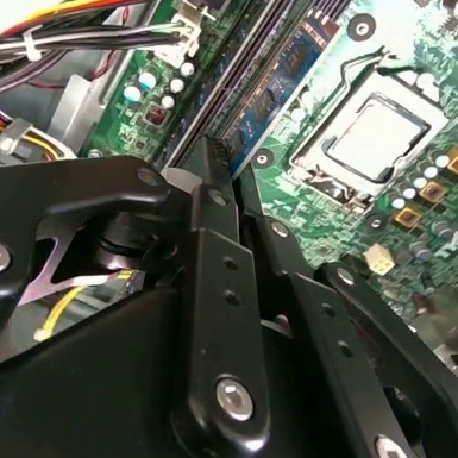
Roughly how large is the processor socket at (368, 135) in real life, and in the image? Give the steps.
Physical size ~ 7.4 cm
Edge pixels: (317, 190), (427, 75)
Size in pixels = sqrt((427 - 317)**2 + (190 - 75)**2) = 159 px
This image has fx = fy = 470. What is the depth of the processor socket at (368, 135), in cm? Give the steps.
Distance = focal length * physical size / size in pixels = 470 * 7.4 / 159 = 21.9 cm
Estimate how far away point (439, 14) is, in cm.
19.7
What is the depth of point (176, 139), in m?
0.216
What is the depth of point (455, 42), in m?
0.202
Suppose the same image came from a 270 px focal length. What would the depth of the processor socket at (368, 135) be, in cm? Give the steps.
Distance = focal length * physical size / size in pixels = 270 * 7.4 / 159 = 12.6 cm
